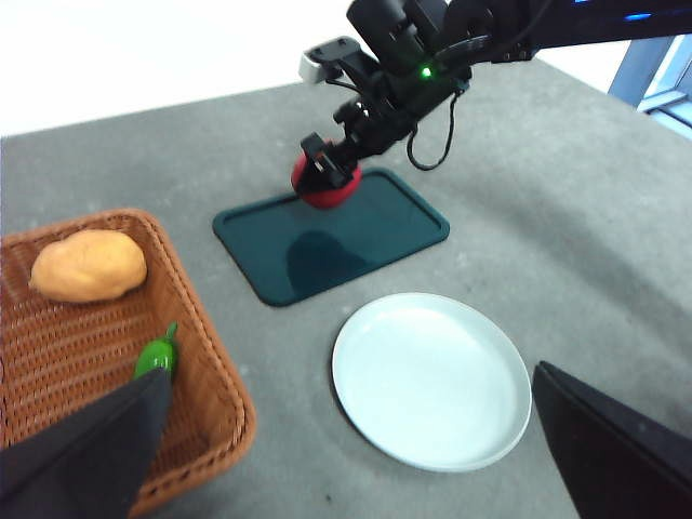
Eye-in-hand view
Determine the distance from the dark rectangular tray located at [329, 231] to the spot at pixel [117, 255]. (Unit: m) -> 0.24 m
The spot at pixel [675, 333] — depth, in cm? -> 56 cm
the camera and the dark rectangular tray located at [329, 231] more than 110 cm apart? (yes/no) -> no
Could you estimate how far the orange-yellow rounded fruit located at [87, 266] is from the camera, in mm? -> 435 mm
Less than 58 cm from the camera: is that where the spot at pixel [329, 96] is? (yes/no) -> no
